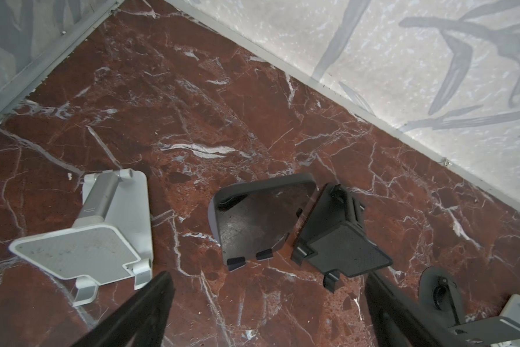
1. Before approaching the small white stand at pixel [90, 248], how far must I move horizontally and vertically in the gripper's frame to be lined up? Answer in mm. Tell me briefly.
Go 148 millimetres to the left and 40 millimetres down.
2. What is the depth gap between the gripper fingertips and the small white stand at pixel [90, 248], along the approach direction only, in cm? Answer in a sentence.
The axial distance from the jaws to the small white stand at pixel [90, 248] is 6.0 centimetres.
